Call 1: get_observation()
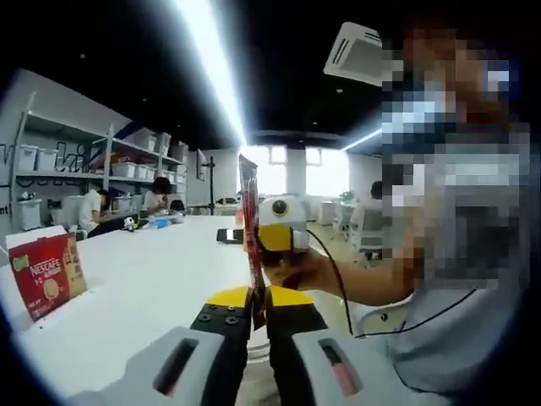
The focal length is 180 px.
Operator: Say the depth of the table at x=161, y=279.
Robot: 0.44 meters
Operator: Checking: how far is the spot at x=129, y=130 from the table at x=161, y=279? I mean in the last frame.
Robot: 3.70 meters
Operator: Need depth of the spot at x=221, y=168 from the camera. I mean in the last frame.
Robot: 5.10 meters
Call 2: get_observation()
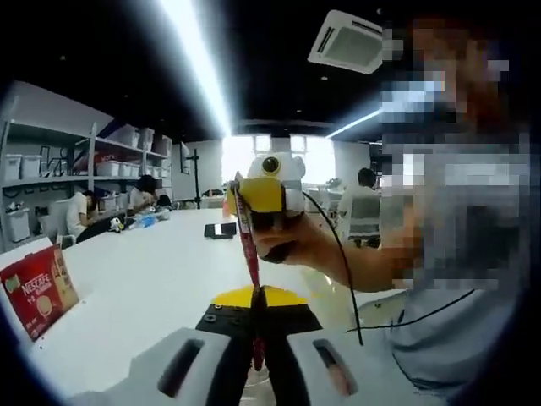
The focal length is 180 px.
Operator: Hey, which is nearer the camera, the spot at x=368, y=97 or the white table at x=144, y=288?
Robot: The white table at x=144, y=288
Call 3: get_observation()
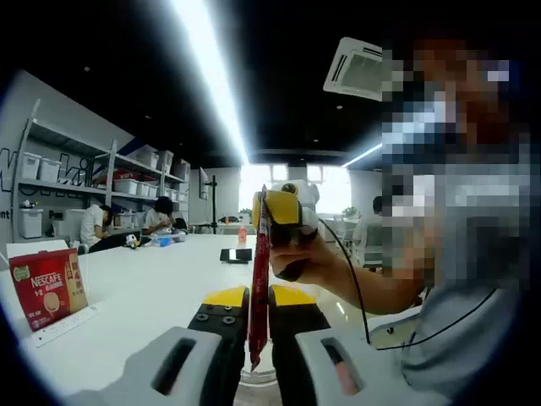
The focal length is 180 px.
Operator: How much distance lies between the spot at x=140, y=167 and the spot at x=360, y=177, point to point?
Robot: 5.81 meters
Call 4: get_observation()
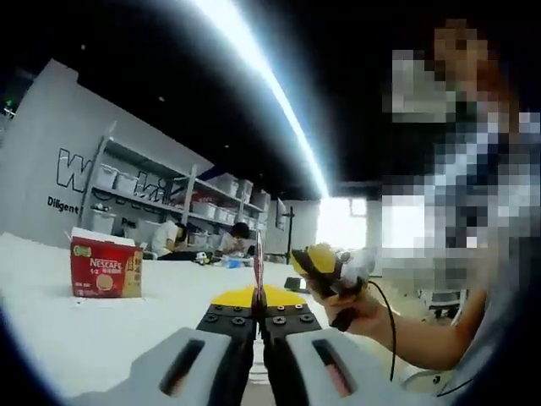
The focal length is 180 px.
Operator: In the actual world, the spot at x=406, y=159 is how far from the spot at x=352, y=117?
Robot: 1.66 meters
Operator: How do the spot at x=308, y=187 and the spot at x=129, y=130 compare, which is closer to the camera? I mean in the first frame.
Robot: The spot at x=129, y=130
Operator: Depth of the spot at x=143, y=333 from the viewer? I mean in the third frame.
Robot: 0.24 meters
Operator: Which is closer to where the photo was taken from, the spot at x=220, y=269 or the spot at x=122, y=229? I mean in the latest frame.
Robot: The spot at x=220, y=269
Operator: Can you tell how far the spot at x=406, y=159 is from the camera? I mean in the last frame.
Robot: 2.54 meters
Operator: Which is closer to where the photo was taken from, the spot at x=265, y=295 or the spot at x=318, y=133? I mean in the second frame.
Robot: The spot at x=265, y=295
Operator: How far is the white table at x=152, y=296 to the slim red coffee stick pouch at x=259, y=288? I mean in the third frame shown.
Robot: 0.52 meters
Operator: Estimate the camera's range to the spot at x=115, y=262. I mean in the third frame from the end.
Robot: 0.49 meters
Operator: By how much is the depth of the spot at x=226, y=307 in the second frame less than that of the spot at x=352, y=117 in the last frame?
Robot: 1.93 meters
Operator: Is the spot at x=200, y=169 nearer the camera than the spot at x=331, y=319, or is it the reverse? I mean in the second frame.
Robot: The spot at x=331, y=319
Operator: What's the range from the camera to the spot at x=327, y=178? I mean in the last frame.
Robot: 4.16 meters
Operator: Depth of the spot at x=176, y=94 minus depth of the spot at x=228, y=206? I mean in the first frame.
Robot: -1.16 meters
